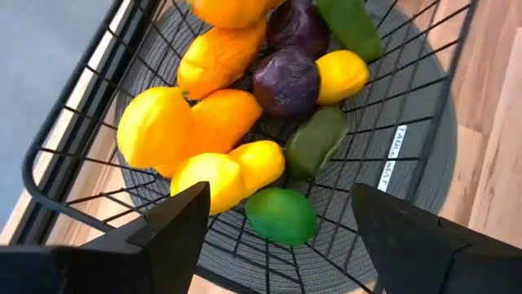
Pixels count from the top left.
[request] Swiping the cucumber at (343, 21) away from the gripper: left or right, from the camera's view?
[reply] right
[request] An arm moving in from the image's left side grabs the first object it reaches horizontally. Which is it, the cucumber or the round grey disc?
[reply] the round grey disc
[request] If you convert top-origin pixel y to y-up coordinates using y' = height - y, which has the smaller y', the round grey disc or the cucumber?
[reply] the round grey disc
